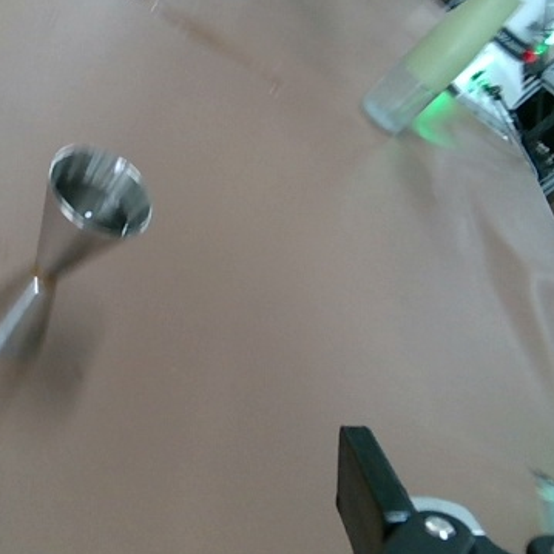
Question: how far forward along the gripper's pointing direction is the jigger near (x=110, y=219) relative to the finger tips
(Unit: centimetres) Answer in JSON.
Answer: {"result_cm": 11.3}

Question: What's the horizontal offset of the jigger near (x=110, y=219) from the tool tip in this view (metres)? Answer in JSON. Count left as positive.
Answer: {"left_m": 0.032}

